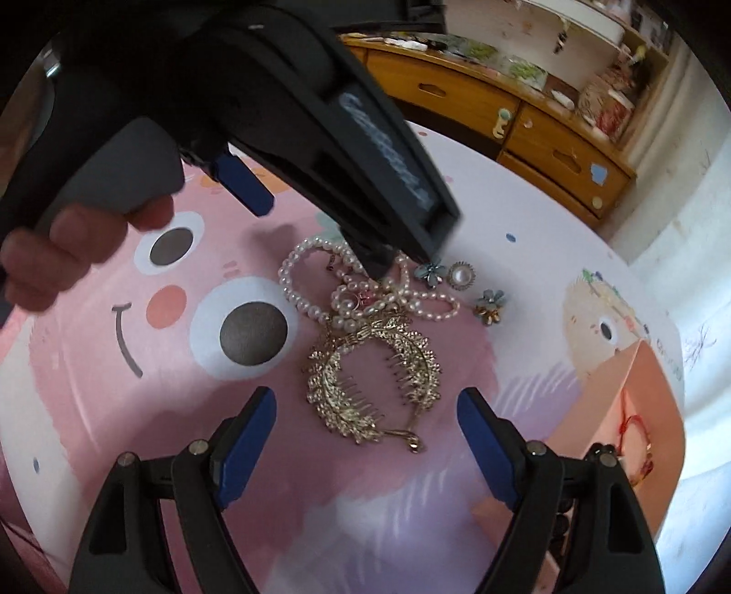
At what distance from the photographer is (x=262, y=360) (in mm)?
147

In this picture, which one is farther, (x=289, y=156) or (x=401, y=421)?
(x=401, y=421)

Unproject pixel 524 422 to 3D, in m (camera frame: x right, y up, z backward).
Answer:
(0.098, -0.067, -0.144)

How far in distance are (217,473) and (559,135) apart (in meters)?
0.822

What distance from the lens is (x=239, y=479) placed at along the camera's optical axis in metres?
0.068

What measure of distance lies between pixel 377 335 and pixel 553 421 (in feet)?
0.436

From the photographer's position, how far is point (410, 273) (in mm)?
187

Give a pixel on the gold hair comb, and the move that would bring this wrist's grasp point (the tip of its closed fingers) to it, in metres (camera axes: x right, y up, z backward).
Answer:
(370,379), offset (0.001, 0.001, -0.020)

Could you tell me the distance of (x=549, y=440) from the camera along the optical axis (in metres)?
0.138

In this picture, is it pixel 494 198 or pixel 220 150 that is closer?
pixel 220 150

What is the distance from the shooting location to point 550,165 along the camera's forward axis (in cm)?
53.9

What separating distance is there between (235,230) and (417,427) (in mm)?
187

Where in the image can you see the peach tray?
[649,411]

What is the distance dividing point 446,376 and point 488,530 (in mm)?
97

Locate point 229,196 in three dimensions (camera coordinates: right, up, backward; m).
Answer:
(-0.122, 0.105, -0.212)

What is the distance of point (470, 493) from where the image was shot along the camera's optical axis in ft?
0.400

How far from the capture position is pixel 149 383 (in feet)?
0.421

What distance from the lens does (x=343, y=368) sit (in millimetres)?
151
